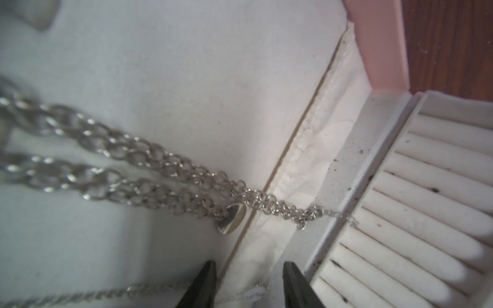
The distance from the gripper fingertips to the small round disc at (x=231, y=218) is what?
Around 2.4 cm to the small round disc at (x=231, y=218).

